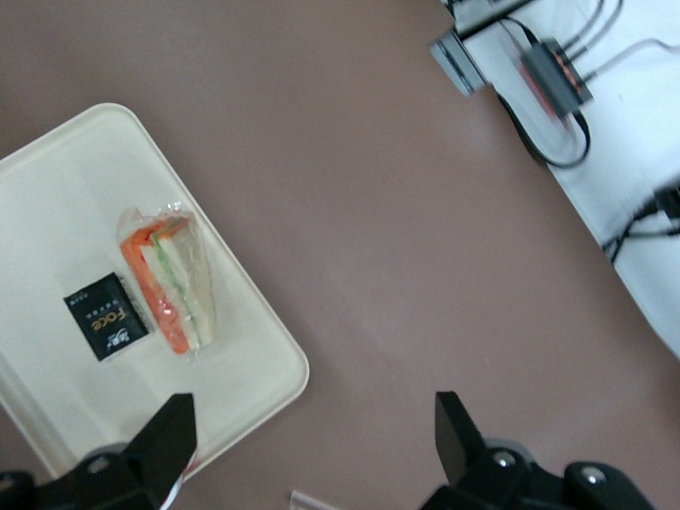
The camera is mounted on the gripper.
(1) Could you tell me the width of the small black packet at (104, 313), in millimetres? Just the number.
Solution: 53
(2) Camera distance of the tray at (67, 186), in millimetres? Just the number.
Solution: 433
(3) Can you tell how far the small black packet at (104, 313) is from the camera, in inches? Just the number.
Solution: 15.8
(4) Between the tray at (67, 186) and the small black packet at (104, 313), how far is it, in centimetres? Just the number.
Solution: 14.8
